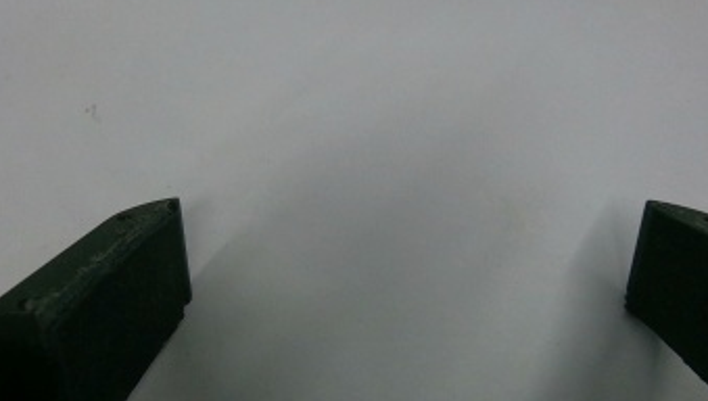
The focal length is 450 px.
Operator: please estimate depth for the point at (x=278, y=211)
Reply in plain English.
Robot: 0.112 meters, roughly.
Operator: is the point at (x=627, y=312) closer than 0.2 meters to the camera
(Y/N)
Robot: Y.
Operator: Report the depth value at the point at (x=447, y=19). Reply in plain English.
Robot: Maybe 0.136 meters.
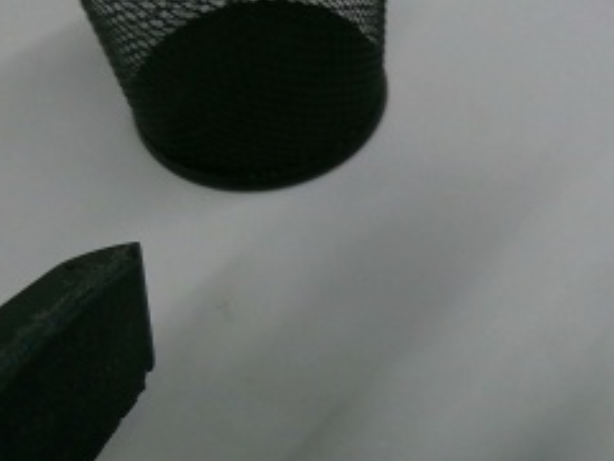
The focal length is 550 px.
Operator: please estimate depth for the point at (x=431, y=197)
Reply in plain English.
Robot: 0.167 meters, roughly.
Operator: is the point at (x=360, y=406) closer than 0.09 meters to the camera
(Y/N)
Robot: N.
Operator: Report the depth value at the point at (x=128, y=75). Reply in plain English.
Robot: Maybe 0.152 meters.
